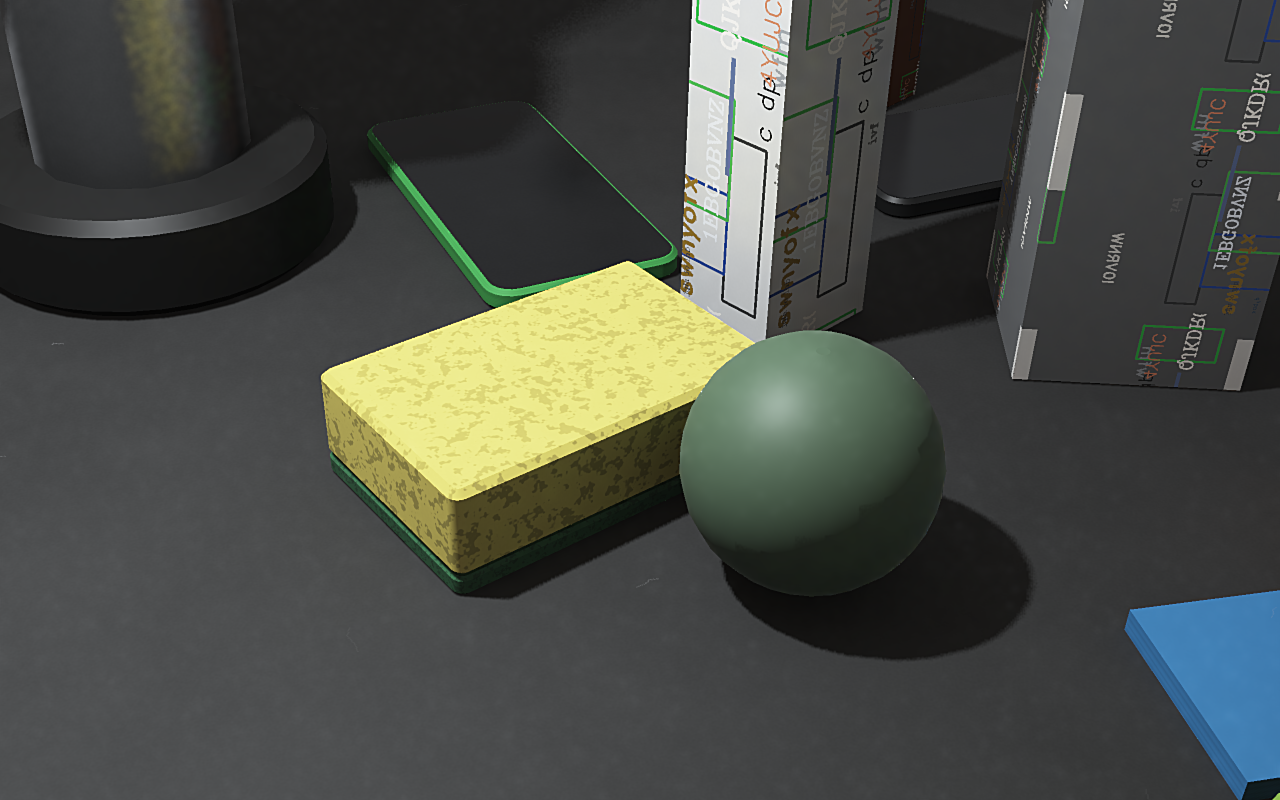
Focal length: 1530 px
Query: How much jaw opening does the ball require, in millimeters?
Result: 64
Query: Quick check: how far is the phone seen at (515, 200) from the sponge seen at (526, 421), in millimeters?
Result: 177
Query: The ball and the phone seen at (515, 200): which one is nearer to the camera?
Result: ball
Query: Can you tell how far the sponge seen at (526, 421) is from the camera, in millimeters?
Result: 398
